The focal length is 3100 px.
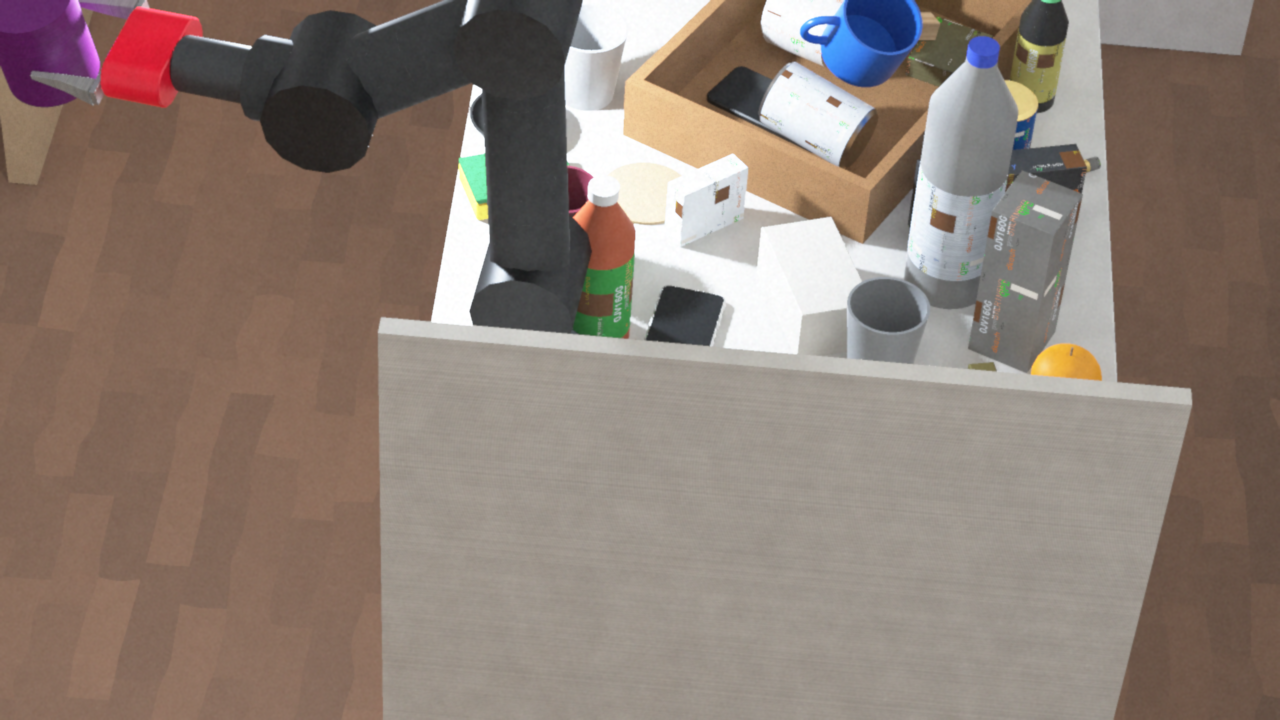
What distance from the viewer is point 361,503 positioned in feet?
13.588

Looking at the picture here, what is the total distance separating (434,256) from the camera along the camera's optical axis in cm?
449.2

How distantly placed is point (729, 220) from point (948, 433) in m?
0.574

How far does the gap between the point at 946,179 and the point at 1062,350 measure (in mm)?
204

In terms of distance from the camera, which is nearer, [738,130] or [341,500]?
[738,130]

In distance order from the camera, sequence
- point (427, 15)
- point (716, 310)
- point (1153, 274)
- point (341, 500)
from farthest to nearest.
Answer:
point (1153, 274) → point (341, 500) → point (716, 310) → point (427, 15)

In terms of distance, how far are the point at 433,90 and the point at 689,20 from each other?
68.3cm

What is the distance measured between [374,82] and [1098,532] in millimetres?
773

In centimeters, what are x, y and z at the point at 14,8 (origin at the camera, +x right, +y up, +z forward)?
(-56.8, 31.9, 281.6)

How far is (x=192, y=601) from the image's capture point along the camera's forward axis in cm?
400.5

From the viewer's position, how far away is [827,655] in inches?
117.28

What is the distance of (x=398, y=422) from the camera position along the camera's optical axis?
110.12 inches

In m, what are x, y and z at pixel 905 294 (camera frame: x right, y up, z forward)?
(0.262, 0.065, 3.052)

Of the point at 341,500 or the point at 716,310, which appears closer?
the point at 716,310

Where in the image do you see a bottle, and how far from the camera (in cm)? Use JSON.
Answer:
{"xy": [606, 263], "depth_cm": 302.5}

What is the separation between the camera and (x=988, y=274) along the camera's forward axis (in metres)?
3.067

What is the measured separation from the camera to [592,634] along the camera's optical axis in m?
2.983

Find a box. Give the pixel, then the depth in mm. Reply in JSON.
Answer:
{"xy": [706, 200], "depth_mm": 3210}

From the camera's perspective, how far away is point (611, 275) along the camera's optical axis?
303.8 cm
